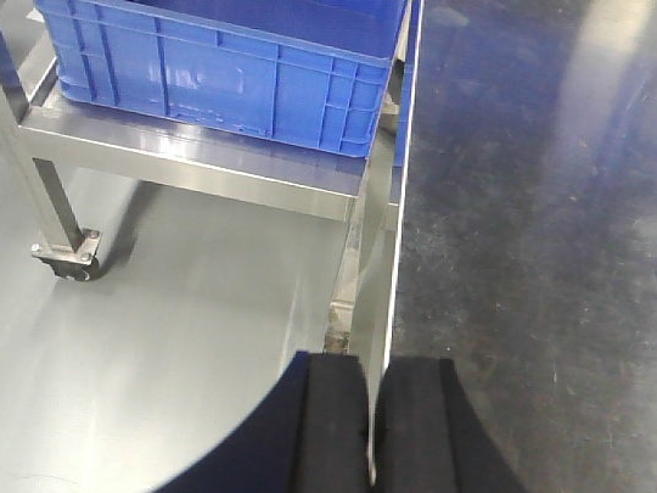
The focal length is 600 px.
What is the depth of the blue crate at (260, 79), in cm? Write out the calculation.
Actual span ~ 41.3 cm
Opposite edges: (60, 79), (388, 79)
Span in the image = 388 - 60 = 328 px
Distance from the camera = focal length * actual span / span in the image = 600 * 41.3 / 328 = 75.5 cm
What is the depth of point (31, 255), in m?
1.111
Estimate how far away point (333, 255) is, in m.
1.226
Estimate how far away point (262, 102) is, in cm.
76.5
